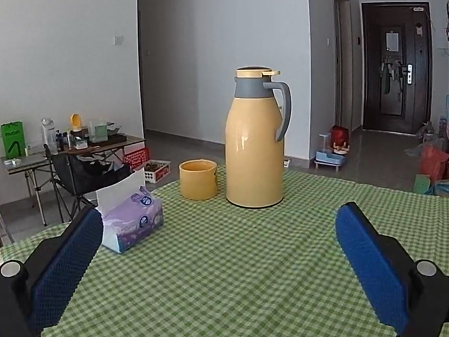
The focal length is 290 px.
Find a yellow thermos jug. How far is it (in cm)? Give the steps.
Location: (255, 139)
Edges: (225, 135), (284, 140)
Apparent size = √((284 - 225)² + (140 - 135)²) = 59 px
Real size ≈ 13.0 cm
Distance from the camera = focal length · real size / apparent size = 290 · 13.0 / 59 = 63.9 cm
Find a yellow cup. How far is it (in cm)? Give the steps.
Location: (199, 178)
Edges: (179, 180), (217, 179)
Apparent size = √((217 - 179)² + (180 - 179)²) = 38 px
Real size ≈ 9.1 cm
Distance from the camera = focal length · real size / apparent size = 290 · 9.1 / 38 = 69.4 cm
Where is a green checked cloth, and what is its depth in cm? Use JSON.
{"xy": [221, 282], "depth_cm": 39.6}
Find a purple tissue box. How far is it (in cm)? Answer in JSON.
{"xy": [132, 218], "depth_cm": 48.9}
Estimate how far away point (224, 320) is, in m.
0.318
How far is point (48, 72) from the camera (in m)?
2.180
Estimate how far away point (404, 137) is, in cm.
403.8
